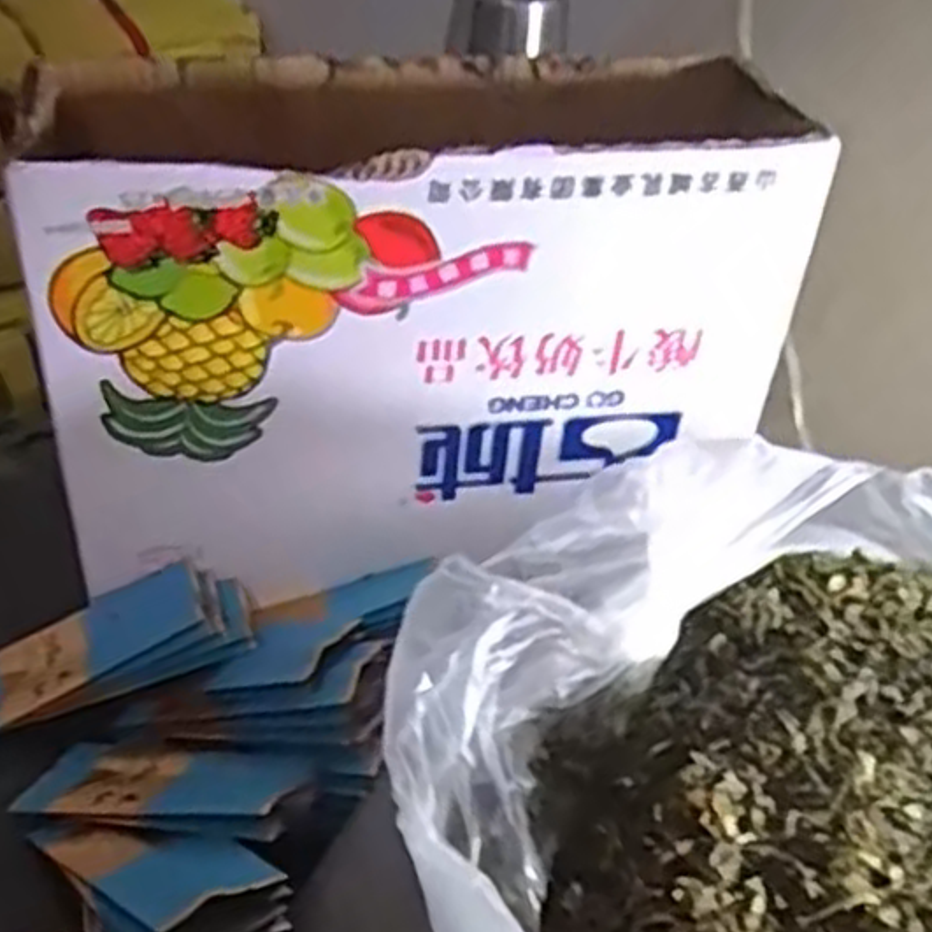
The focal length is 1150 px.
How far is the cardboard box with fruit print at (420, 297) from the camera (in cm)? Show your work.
Edge pixels: (8, 195), (833, 184)
True span: about 42.1 cm
Span in pixels = sqrt((833 - 8)^2 + (195 - 184)^2) = 825 px
Depth = focal length * true span / span in pixels = 1150 * 42.1 / 825 = 58.7 cm
